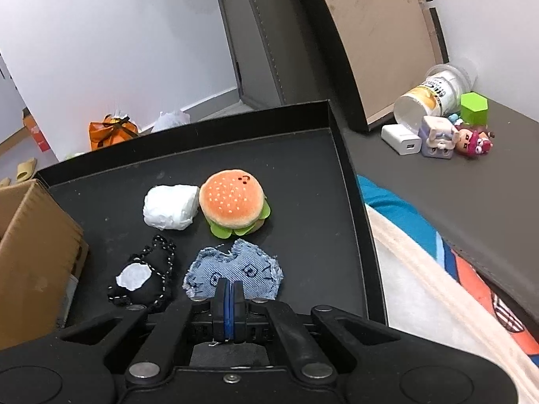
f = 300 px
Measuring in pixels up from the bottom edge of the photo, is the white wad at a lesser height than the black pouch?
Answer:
no
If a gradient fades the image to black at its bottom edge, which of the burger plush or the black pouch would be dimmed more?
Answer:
the black pouch
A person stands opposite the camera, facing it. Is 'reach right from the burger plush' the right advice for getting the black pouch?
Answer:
yes
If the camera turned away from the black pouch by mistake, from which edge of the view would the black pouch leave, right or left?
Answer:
left
